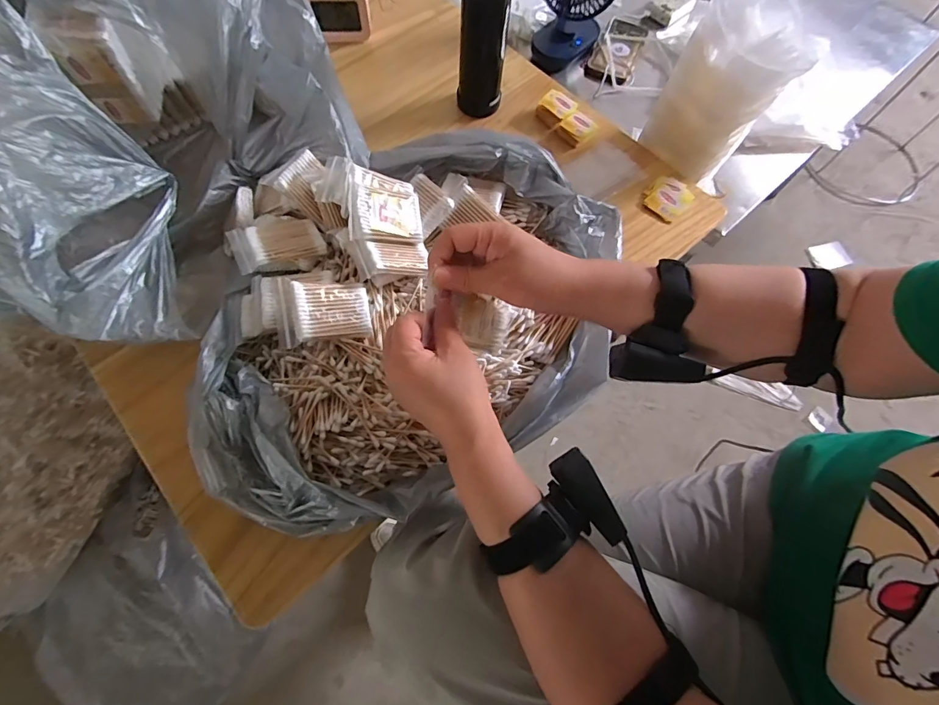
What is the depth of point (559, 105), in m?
0.657
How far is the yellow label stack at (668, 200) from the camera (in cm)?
62.0
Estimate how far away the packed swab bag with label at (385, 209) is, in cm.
45.6
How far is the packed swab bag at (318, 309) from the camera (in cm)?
42.6
